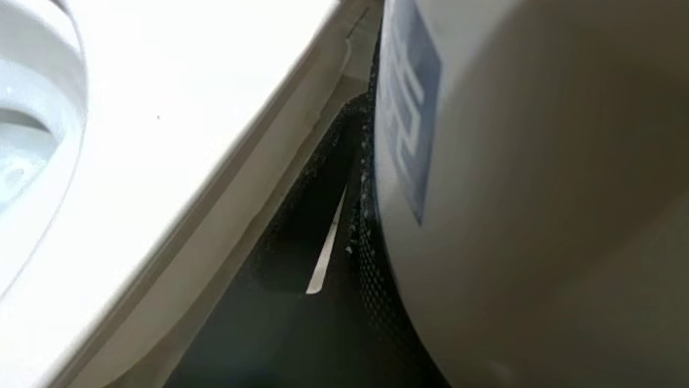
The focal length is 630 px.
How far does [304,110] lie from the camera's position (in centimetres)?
41.0

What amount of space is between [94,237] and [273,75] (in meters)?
0.123

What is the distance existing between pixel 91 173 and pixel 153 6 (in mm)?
98

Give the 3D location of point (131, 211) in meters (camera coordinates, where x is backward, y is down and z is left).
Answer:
(-0.344, 0.008, 0.106)

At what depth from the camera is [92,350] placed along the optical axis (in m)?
0.339

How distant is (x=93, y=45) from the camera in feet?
1.179

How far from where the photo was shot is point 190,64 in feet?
1.182

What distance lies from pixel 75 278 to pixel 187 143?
84mm

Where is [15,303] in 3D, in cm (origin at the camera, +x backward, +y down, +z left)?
(-33.3, 5.1, 15.3)

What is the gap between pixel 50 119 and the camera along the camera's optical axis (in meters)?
0.521

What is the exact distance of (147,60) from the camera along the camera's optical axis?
360mm

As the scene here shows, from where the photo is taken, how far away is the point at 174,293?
15.50 inches

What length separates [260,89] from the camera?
1.182 feet

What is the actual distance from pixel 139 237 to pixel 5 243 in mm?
201

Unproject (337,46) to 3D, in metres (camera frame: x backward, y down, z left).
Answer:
(-0.397, -0.094, 0.004)

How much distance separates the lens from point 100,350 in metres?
0.348
